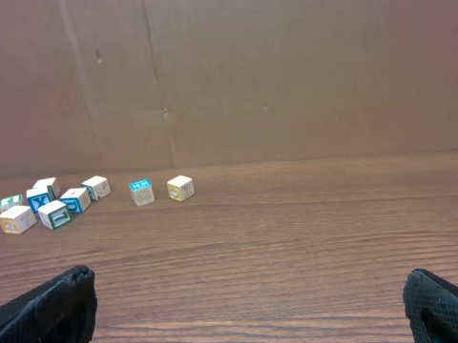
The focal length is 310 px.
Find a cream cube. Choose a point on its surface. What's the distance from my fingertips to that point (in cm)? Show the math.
Where the fingertips would meet: pixel (256, 283), depth ≈ 9.5 cm
Cream cube: pixel (16, 219), depth ≈ 44.9 cm
Forward = object depth - fingertip depth = 44.9 - 9.5 = 35.4 cm
Right of the fingertips ≈ -35.2 cm
Down from the fingertips ≈ 3.8 cm
Distance = sqrt(forward^2 + right^2 + down^2) = sqrt(35.4^2 + (-35.2)^2 + 3.8^2) = 50.1 cm
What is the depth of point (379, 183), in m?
0.527
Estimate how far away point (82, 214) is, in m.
0.497
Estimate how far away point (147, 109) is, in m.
0.597
